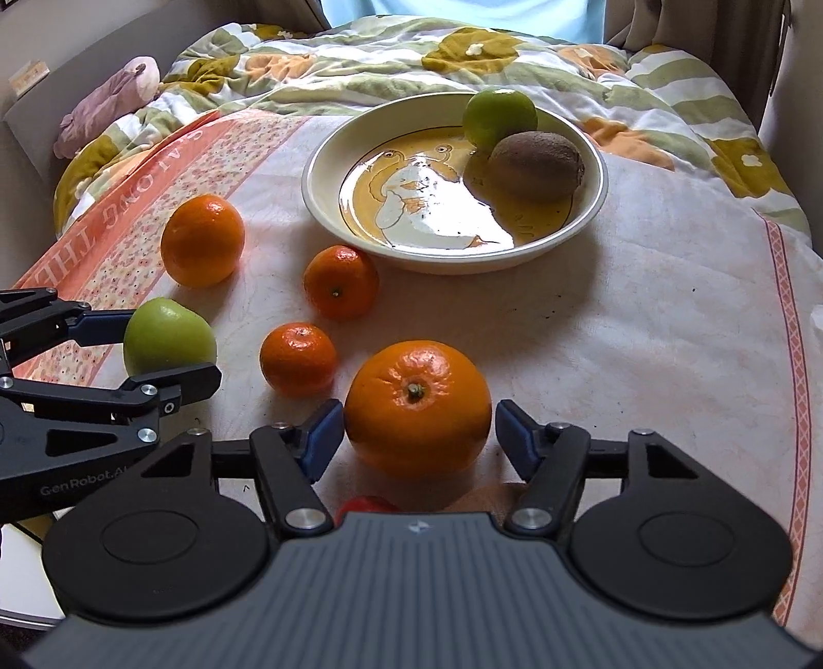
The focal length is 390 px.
1. If a divider is placed between the green round fruit at (x=164, y=337) and the kiwi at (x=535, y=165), on which side of it in the image does the kiwi end up, right or left?
right
2. Is a small leftward camera yaw a good way to centre the kiwi?
no
3. Which of the kiwi or the green round fruit at (x=164, y=337) sits with a smaller gap to the image's lower border?
the green round fruit
4. Which side should I shove the green round fruit at (x=164, y=337) from, right or left, so it slides out of the frame across the closer side edge?
right
